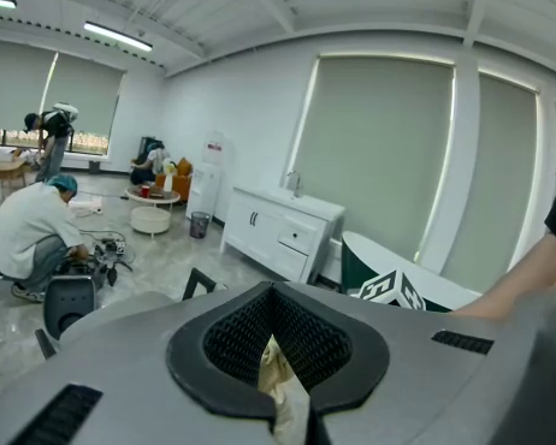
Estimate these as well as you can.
The camera is separated from the point at (319, 189) by 1.93 m.
The front-to-back separation from the point at (386, 105) back to the point at (244, 120) is 0.75 m.
Of the point at (108, 179) and the point at (352, 209), the lower depth value goes to the point at (352, 209).
The nearer to the camera, of the point at (183, 159) and the point at (250, 183), is the point at (250, 183).
As the crow flies, the point at (319, 189) to the point at (386, 105) is 1.14 m.
distance from the point at (244, 120) to the point at (183, 159) is roughly 1.39 m
